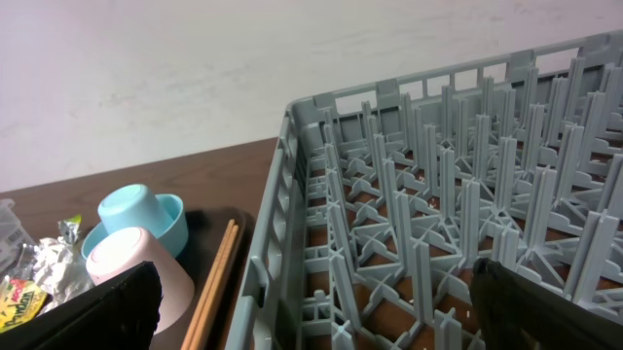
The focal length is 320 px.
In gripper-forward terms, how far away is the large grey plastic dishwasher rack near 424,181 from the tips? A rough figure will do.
27 cm

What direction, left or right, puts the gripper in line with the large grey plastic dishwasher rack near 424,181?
Right

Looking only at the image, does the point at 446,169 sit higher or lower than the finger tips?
Higher

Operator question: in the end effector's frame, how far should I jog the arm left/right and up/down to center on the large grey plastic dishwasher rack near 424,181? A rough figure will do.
14 cm to the right, 10 cm down

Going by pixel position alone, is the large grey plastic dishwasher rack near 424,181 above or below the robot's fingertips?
Above

